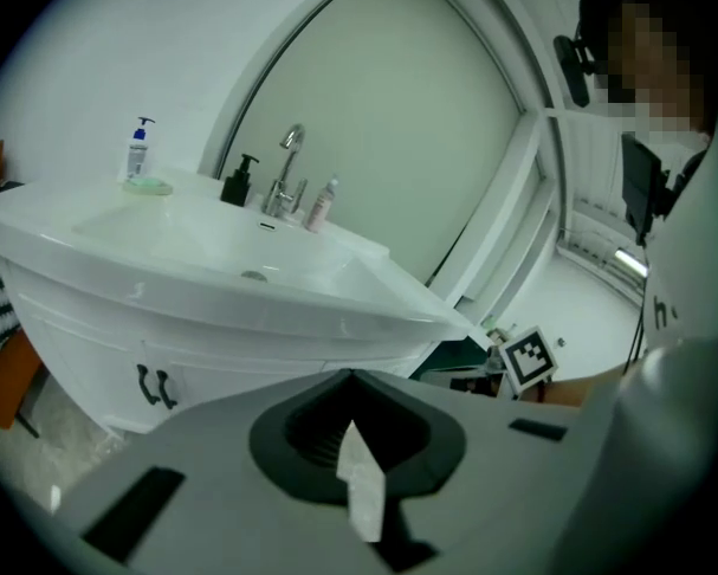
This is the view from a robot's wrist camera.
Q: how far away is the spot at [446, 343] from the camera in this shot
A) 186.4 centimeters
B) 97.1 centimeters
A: B)
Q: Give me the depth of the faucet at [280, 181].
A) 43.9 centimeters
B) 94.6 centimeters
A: A)
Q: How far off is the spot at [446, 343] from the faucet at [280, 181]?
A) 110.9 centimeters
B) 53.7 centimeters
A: A)
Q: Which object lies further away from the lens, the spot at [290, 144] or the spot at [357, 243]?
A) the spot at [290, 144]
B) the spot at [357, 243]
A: B)
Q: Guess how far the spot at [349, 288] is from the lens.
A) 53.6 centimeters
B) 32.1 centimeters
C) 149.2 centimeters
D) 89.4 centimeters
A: A)
